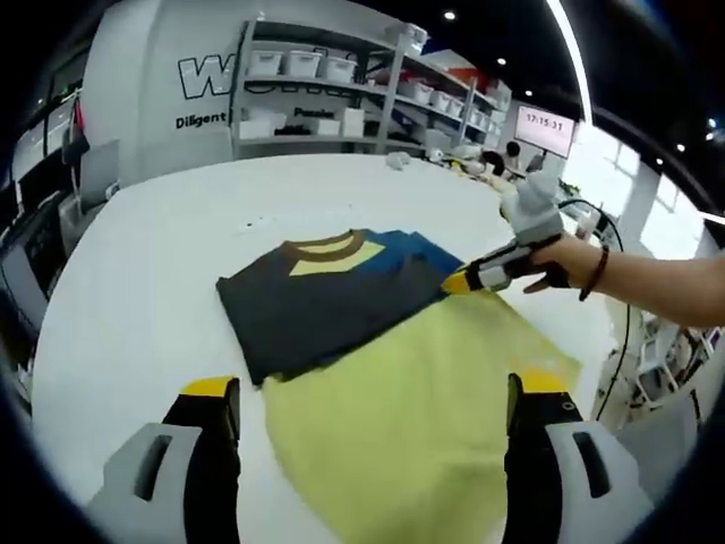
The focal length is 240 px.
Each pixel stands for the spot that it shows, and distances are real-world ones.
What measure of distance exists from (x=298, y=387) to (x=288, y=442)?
0.053m

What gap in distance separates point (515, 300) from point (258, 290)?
388 millimetres

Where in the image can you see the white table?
(136, 283)

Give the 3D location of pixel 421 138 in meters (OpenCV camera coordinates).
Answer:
(0.758, -1.866, 2.953)

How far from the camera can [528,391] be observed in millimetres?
78

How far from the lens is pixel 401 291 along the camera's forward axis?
1.032 feet

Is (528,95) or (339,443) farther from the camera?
(528,95)

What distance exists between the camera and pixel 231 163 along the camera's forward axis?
0.747 m

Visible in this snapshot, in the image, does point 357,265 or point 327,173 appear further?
point 327,173

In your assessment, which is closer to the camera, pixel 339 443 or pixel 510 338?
pixel 339 443

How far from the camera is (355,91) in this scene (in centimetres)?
219.5

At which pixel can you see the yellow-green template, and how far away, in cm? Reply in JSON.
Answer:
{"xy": [420, 419], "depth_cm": 18.2}

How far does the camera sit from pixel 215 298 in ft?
0.822

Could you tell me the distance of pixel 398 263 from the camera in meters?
0.365

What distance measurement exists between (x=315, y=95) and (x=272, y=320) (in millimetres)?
2839

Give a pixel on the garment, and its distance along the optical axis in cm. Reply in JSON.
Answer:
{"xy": [329, 299], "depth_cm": 27.8}

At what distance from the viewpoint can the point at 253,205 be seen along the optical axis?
1.519 ft

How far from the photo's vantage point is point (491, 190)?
3.421ft

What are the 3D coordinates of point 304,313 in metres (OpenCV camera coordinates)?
(-0.069, 0.045, 0.253)

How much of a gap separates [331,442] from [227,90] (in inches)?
106.45
